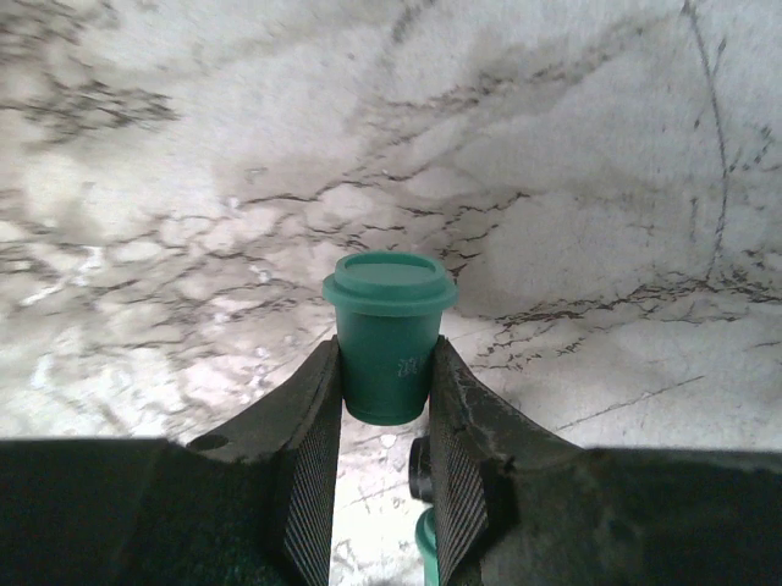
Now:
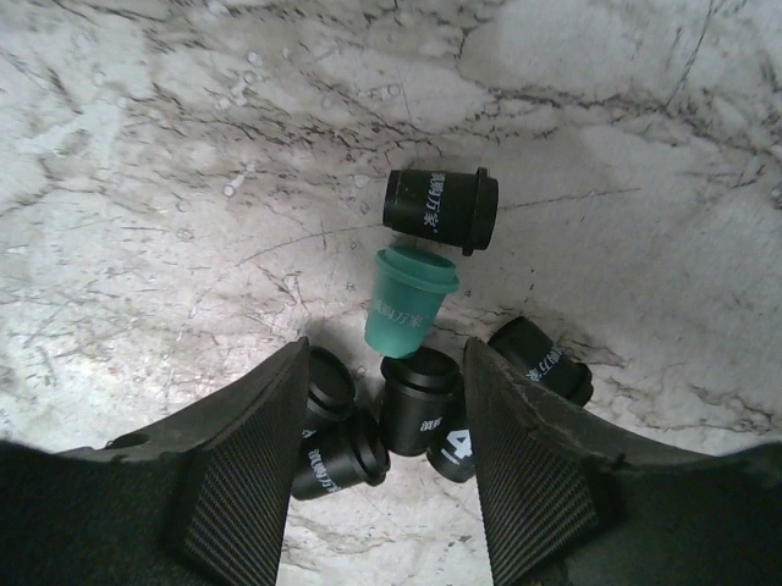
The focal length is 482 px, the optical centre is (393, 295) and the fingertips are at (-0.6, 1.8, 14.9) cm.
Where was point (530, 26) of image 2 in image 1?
[522, 246]
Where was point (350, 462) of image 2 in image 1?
out of view
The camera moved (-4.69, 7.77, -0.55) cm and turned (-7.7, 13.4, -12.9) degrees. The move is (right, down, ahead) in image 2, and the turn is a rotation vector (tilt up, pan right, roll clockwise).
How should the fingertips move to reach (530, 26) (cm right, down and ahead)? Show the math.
In image 1: (522, 246)
Lens distortion: small
Without the rotation = (522, 246) rotated by (7.7, -13.4, 12.9) degrees = (423, 200)
Parallax in y = 200 - 26 = 174 px
Pixels from centre = 200 - 295 = -95 px
Depth = (focal length * move down - pixels from centre * move ahead) / parallax = (482 * 7.77 - (-95) * (-0.55)) / 174 = (3745.14 - 52.25) / 174 = 3692.89 / 174 = 21.2 cm
Right of the camera ≈ 6.2 cm
Down from the camera ≈ -12.0 cm
From the fingertips = (right, down, depth) - fingertips = (6.2, -12.0, 21.2) - (-0.6, 1.8, 14.9) = (6.8, -13.8, 6.3) cm
Between the fingers? no
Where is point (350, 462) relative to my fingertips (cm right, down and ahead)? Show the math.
In image 1: out of view, so can't triangulate
Estimated depth ≈ 20.1 cm
Right of the camera = (x - centre x) * depth / focal length = (350 - 393) * 20.1 / 482 = -1.8 cm
Down from the camera = (y - centre y) * depth / focal length = (462 - 295) * 20.1 / 482 = 7.0 cm
From the fingertips = (right, down, depth) - fingertips = (-1.8, 7.0, 20.1) - (-0.6, 1.8, 14.9) = (-1.2, 5.2, 5.2) cm
Between the fingers? no
